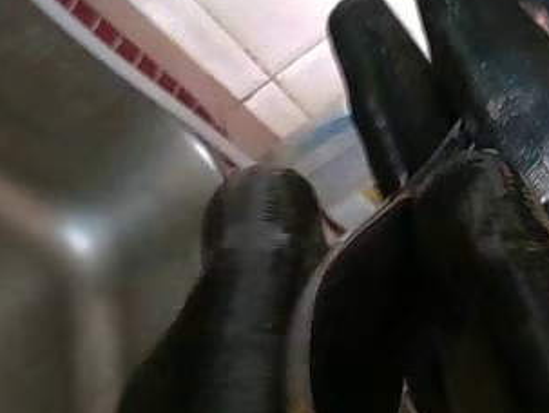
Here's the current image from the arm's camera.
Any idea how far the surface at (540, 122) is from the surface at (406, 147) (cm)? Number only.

2.9

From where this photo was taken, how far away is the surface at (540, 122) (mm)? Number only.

134

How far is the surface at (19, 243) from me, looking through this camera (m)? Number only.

0.512

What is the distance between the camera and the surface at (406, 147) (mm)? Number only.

152

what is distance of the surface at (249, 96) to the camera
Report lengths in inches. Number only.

24.8

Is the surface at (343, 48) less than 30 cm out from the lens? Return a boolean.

true

